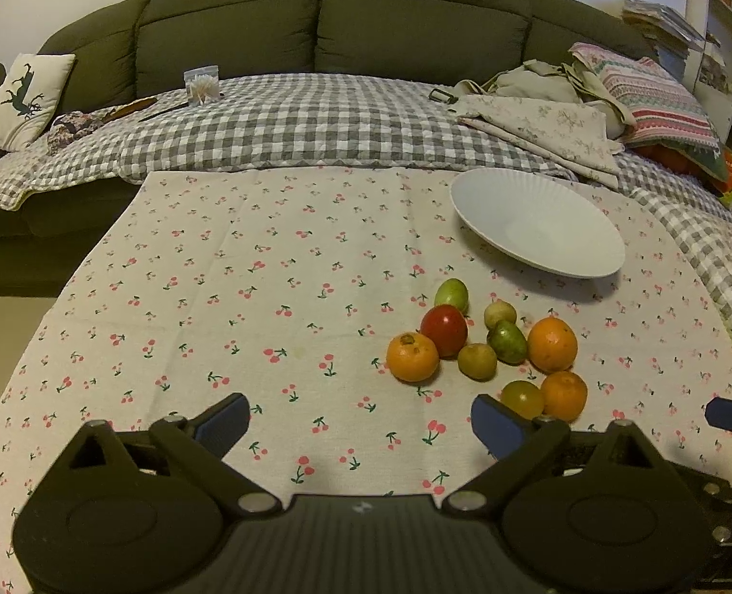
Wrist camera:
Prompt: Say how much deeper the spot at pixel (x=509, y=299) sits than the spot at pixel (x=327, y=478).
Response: It's 11.9 centimeters farther away.

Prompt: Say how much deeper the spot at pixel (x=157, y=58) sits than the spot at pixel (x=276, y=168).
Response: It's 29.4 centimeters farther away.

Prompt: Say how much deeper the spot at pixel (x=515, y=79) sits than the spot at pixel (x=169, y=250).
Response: It's 33.7 centimeters farther away.

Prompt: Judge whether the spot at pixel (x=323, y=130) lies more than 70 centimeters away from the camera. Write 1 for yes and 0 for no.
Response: 0

